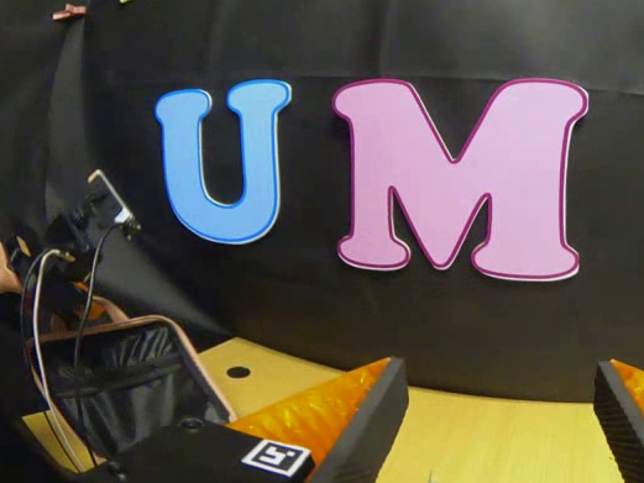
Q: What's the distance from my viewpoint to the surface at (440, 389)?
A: Roughly 0.690 metres.
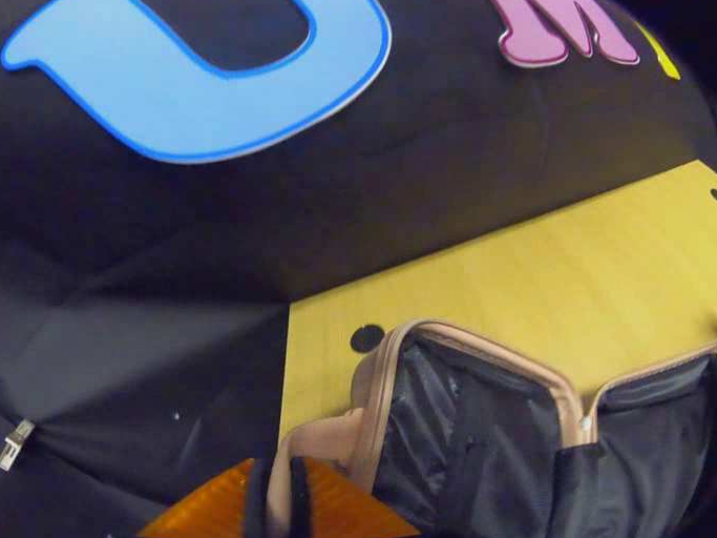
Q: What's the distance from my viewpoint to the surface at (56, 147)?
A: Roughly 0.215 metres.
